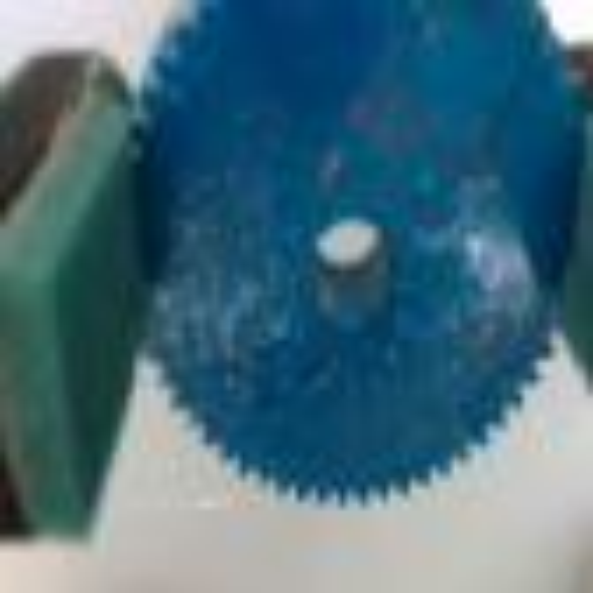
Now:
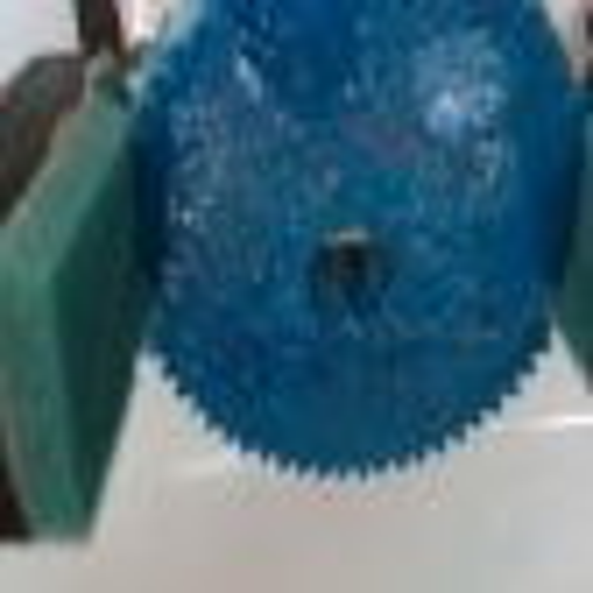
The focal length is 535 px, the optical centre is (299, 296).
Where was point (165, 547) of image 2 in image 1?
[183, 557]
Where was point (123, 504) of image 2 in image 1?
[139, 519]
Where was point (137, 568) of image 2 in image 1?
[155, 579]
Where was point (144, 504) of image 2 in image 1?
[161, 517]
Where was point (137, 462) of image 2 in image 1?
[152, 477]
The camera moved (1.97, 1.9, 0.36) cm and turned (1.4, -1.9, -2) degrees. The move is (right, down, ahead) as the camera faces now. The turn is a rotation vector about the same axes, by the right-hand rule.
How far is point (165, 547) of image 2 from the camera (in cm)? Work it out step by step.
In image 1: (183, 557)
Lens distortion: too large to triangulate
Estimated depth ≈ 42.1 cm
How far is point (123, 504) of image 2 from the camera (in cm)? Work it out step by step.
In image 1: (139, 519)
Lens distortion: too large to triangulate
Estimated depth ≈ 41.3 cm
